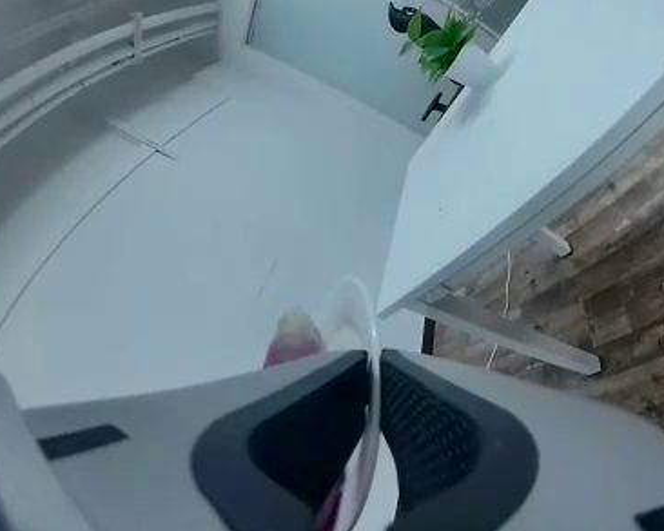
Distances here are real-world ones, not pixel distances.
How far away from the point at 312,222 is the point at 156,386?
124.2cm

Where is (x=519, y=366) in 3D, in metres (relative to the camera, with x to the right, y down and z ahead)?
(0.743, 0.445, 0.952)

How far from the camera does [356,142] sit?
2201mm

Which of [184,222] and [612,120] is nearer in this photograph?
[612,120]

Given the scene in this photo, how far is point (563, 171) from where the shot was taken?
0.668 feet

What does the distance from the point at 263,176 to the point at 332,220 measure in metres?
0.560

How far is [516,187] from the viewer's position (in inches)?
10.77

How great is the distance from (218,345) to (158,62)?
104.50 inches

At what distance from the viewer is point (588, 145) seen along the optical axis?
0.174 meters

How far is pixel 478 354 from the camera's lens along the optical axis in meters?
1.226

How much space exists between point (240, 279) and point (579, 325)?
5.094 ft

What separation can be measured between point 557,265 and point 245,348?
4.852 ft

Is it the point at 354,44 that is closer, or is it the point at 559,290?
the point at 559,290

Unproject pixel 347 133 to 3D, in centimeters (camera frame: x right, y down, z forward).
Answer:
(11.1, -114.8, 221.4)

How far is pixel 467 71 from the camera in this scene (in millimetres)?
461

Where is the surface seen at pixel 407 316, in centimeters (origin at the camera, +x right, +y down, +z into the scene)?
(45.5, 32.2, 165.6)

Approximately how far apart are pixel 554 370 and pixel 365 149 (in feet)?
6.712

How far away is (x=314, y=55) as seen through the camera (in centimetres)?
201.2

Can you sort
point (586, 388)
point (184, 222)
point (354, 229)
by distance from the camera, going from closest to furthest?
point (586, 388), point (184, 222), point (354, 229)

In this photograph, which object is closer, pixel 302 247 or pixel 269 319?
pixel 269 319

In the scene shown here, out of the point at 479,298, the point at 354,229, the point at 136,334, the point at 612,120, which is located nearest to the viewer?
the point at 612,120

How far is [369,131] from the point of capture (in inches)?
90.72

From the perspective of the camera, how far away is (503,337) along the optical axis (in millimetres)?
555
